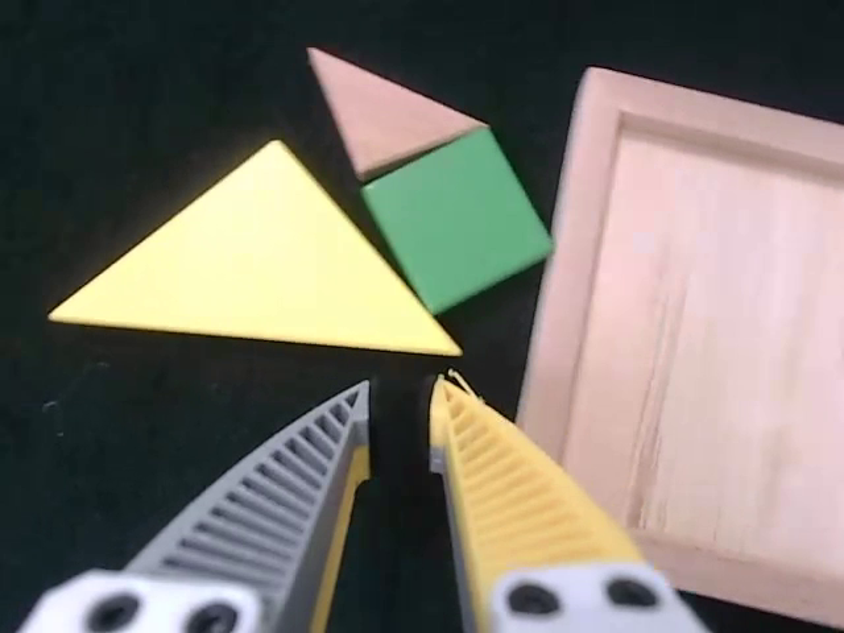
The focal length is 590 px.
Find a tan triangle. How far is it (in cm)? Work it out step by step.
Position in the image: (383, 114)
Endpoints: (357, 173), (397, 85)
Size in pixels = sqrt((397 - 357)^2 + (173 - 85)^2) = 97 px
Physical size: about 2.8 cm
Distance = focal length * physical size / size in pixels = 590 * 2.8 / 97 = 17.0 cm
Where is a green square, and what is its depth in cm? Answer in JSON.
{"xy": [455, 219], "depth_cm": 15.4}
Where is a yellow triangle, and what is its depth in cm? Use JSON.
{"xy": [252, 264], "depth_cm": 15.6}
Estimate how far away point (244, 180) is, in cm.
16.0
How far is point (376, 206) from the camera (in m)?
0.15
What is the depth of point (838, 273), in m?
0.16
